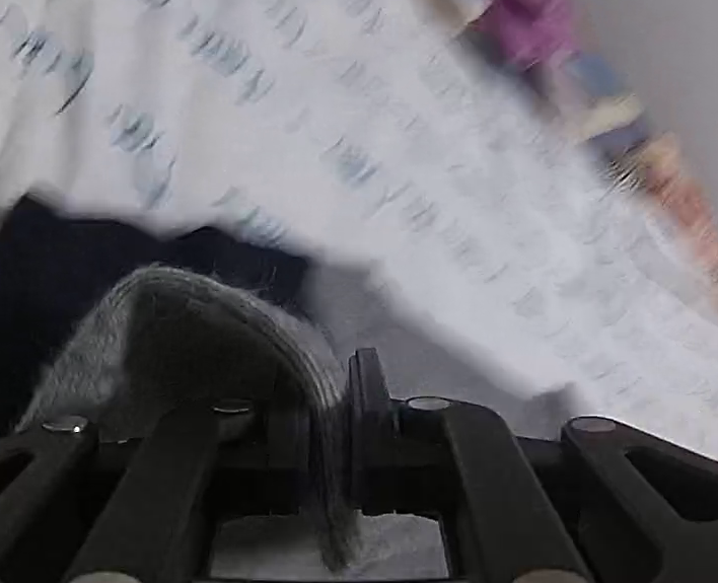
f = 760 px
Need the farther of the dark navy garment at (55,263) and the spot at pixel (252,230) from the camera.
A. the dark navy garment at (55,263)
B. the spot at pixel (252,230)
B. the spot at pixel (252,230)
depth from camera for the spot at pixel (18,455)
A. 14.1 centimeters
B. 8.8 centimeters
B. 8.8 centimeters
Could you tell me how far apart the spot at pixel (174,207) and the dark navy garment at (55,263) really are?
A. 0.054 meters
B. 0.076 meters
A. 0.054 meters
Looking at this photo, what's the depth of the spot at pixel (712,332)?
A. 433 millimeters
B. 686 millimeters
B. 686 millimeters
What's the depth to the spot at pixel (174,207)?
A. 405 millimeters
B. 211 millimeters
B. 211 millimeters
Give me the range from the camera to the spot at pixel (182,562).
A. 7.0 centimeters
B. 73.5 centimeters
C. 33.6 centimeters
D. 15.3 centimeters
A. 7.0 centimeters
